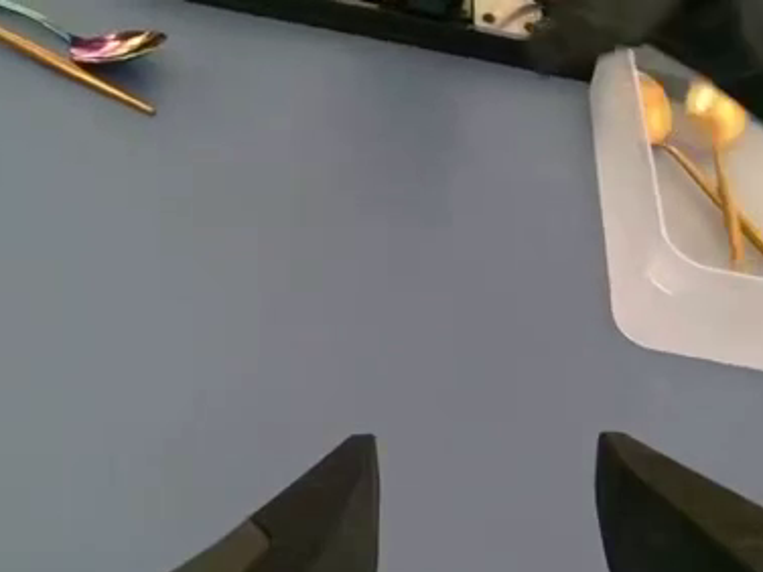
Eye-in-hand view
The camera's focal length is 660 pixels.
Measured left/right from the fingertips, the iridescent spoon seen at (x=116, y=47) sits 181 mm left.
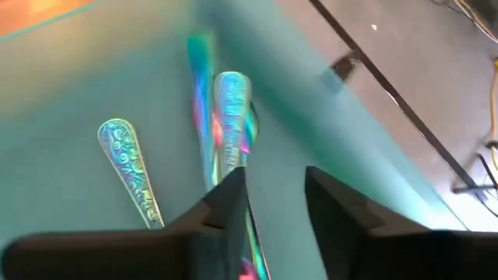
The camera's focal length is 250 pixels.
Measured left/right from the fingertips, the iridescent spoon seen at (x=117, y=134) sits 90 mm left.
